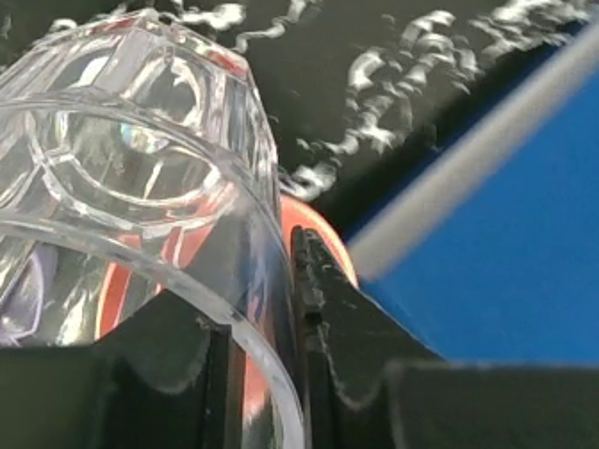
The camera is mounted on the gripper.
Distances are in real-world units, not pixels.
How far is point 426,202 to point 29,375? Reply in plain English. Going straight from point 426,202 to point 29,375 covers 39.0 cm.
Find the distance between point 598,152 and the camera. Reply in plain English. The camera sees point 598,152 at a depth of 37.3 cm.
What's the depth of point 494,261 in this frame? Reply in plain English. Point 494,261 appears at a camera distance of 35.5 cm.
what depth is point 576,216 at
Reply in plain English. As far as I can tell, point 576,216 is 37.0 cm from the camera.
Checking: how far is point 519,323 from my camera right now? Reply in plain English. The distance between the lens and point 519,323 is 36.3 cm.
